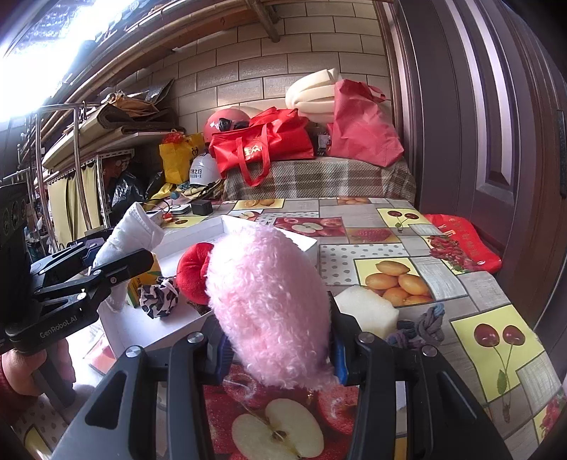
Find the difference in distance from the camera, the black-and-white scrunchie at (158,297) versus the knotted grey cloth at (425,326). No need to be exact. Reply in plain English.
The black-and-white scrunchie at (158,297) is farther by 98 millimetres.
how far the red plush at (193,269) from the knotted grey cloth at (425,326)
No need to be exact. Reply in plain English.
Looks like 223 millimetres.
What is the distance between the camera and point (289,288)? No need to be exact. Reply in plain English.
73 millimetres, roughly.
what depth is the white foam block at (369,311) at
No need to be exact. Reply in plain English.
The white foam block at (369,311) sits about 180 millimetres away.
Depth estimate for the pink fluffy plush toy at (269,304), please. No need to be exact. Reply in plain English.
The pink fluffy plush toy at (269,304) sits about 70 millimetres away.
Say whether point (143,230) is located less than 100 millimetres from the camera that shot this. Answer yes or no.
no
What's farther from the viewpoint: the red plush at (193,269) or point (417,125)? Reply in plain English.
It would be point (417,125).
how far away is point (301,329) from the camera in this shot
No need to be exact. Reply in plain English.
Close to 71 millimetres.
